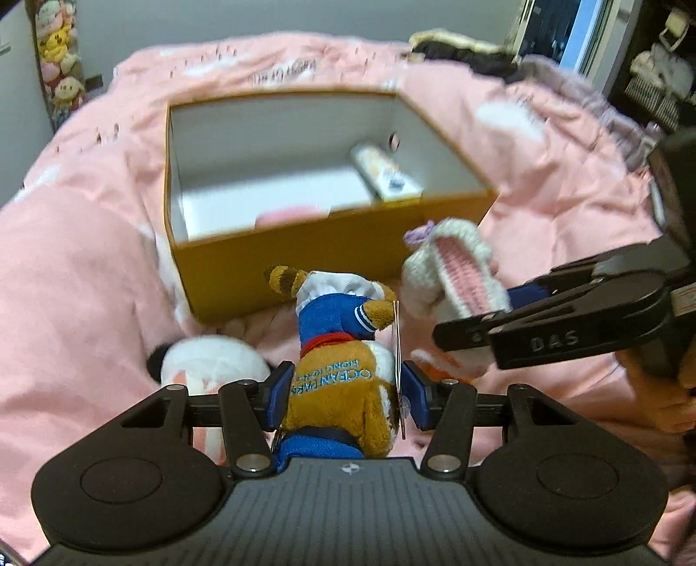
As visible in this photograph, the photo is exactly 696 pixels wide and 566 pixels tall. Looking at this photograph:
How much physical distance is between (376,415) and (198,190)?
348 millimetres

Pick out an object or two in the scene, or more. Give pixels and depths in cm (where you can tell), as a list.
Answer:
- yellow box (331, 266)
- rabbit (453, 279): 18.5 cm

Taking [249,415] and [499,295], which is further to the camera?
[499,295]

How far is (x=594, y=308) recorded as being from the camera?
10.5 centimetres

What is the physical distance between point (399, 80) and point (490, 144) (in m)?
0.228

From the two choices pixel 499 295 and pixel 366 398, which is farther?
pixel 499 295

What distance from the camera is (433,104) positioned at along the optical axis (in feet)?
1.283

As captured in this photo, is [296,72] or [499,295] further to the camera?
[296,72]

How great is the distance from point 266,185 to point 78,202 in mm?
225

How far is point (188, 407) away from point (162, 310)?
21.3cm

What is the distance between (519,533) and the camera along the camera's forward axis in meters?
0.037

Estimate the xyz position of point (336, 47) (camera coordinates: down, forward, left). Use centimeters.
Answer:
(-70.1, 74.2, 3.8)

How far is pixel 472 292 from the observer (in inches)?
6.98

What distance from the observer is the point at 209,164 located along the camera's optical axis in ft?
1.153

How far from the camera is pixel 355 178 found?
1.354 ft

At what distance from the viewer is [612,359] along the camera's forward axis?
0.730ft

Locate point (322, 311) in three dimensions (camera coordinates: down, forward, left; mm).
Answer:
(10, 154, 13)

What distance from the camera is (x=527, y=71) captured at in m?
0.727
